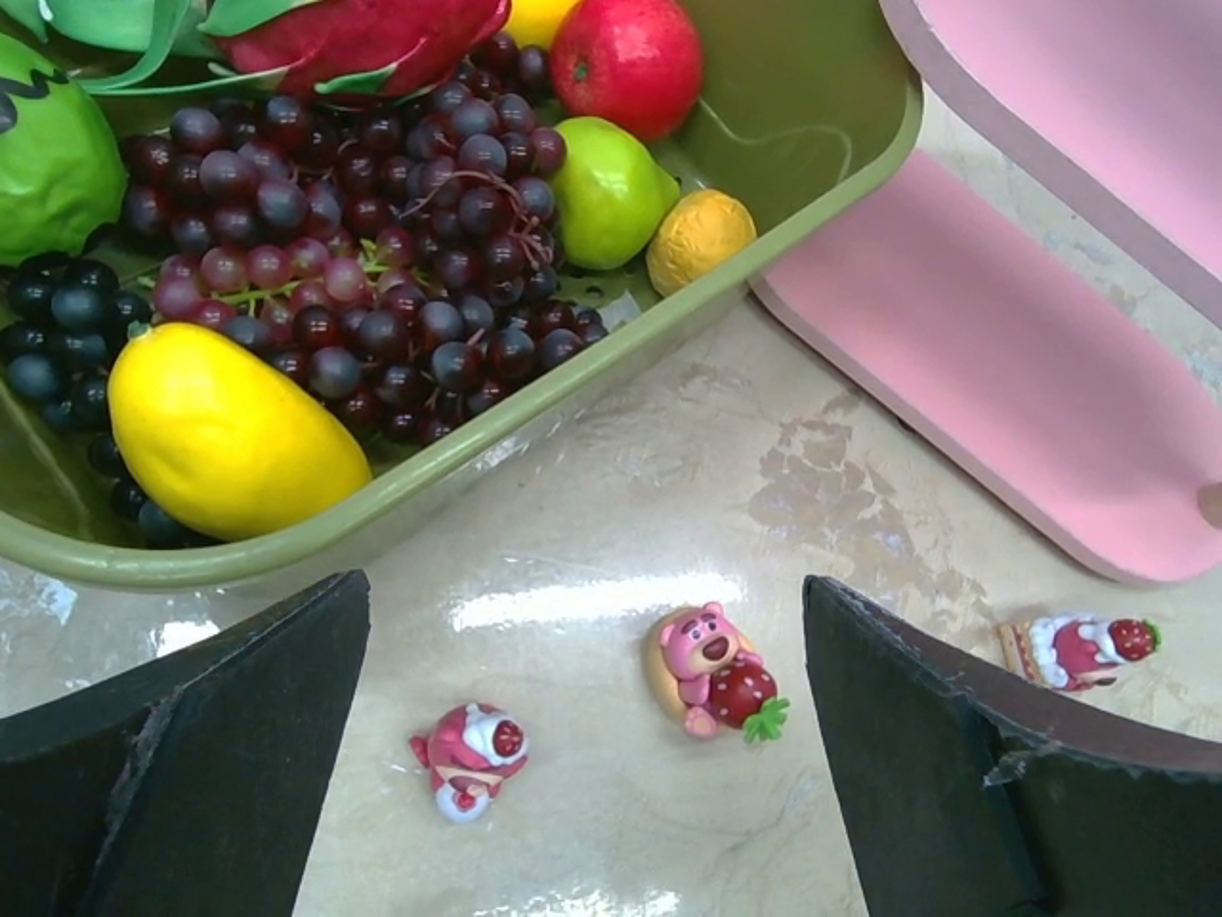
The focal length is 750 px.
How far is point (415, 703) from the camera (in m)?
0.338
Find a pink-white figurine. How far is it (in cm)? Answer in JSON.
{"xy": [472, 749], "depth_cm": 28.6}
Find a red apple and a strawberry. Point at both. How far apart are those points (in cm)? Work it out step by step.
Red apple: pixel (625, 56), depth ≈ 36.2 cm
Strawberry: pixel (1135, 639), depth ≈ 37.3 cm
Gap across the image ≈ 38.7 cm
Depth gap = 37.3 - 36.2 = 1.1 cm
Straight-line distance = √(gap across the image² + depth gap²) = √(38.7² + 1.1²) = 38.7 cm
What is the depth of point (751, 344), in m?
0.450
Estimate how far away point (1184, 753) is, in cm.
6.5
